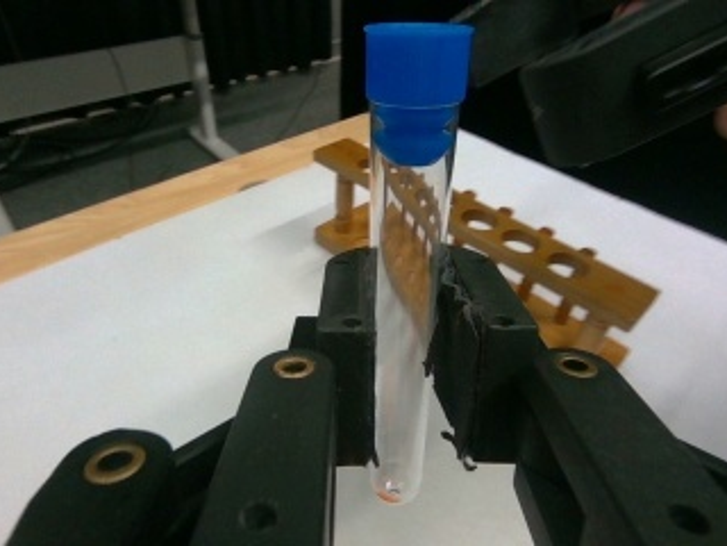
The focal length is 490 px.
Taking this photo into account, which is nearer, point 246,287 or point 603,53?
point 603,53

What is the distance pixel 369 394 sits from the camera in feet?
0.258

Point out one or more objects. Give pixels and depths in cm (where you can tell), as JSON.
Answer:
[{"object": "clear test tube", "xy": [407, 274]}, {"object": "wooden rack", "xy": [546, 258], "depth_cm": 27.7}]

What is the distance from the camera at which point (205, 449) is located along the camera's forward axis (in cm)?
6.6

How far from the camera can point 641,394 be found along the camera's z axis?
1.030ft

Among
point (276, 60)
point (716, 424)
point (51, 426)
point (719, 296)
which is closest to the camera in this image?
point (51, 426)

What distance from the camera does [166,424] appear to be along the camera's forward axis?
283mm

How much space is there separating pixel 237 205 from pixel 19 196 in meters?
1.517

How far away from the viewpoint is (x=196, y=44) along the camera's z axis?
1647 mm

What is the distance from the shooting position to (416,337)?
8.6cm

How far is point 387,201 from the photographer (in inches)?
3.00

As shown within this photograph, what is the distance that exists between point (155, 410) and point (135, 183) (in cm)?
158.6

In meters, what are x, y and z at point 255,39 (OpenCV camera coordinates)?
(-0.508, -1.096, 2.312)

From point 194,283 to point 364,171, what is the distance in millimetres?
155

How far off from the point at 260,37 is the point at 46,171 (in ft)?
3.793

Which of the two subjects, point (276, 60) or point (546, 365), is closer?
point (546, 365)

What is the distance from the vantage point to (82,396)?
0.293 m

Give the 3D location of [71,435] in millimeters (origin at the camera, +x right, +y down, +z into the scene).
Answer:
(-164, 92, 274)
